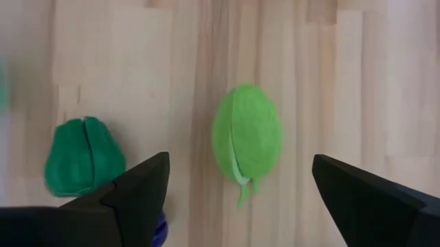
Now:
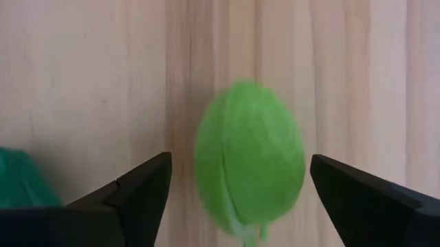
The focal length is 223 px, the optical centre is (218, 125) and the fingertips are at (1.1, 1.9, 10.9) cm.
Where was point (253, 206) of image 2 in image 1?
[249, 164]
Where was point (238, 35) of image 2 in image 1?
[245, 55]
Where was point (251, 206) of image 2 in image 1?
[249, 164]
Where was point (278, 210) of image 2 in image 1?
[265, 169]
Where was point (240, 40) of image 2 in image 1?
[246, 58]
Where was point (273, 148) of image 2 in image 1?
[265, 132]
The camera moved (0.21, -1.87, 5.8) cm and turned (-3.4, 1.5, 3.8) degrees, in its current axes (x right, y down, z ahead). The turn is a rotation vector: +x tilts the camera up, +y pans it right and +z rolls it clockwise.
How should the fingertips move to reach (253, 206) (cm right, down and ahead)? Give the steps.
Same point in image 1: (249, 164)
Lens distortion: small
With the camera's turn undone = (249, 164) rotated by (3.4, -1.5, -3.8) degrees = (245, 148)
Parallax in y = 148 − 206 = -58 px
Pixels from centre = 148 − 125 = 23 px
Depth = (focal length × move down − pixels from centre × move ahead) ÷ parallax = (223 × (-1.87) − 23 × 5.8) ÷ (-58) = (-417.01 − 133.4) ÷ (-58) = -550.41 ÷ (-58) = 9.5 cm
Right of the camera = (x − centre x) × depth ÷ focal length = (253 − 218) × 9.5 ÷ 223 = 1.5 cm
Down from the camera = (y − centre y) × depth ÷ focal length = (206 − 125) × 9.5 ÷ 223 = 3.5 cm
From the fingertips = (right, down, depth) − fingertips = (1.5, 3.5, 9.5) − (1.1, 1.9, 10.9) = (0.4, 1.6, -1.4) cm
Between the fingers? maybe
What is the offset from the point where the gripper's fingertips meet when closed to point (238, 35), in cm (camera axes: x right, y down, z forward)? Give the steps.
Same point in image 1: (245, 55)
Lens distortion: small
With the camera's turn undone = (245, 55) rotated by (3.4, -1.5, -3.8) degrees = (234, 39)
Parallax in x = 234 − 238 = -4 px, too small to triangulate
Depth by eye ≈ 12.1 cm
Right of the camera = (x − centre x) × depth ÷ focal length = (238 − 218) × 12.1 ÷ 223 = 1.1 cm
Down from the camera = (y − centre y) × depth ÷ focal length = (35 − 125) × 12.1 ÷ 223 = -4.9 cm
From the fingertips = (right, down, depth) − fingertips = (1.1, -4.9, 12.1) − (1.1, 1.9, 10.9) = (0.0, -6.8, 1.2) cm
Between the fingers? no
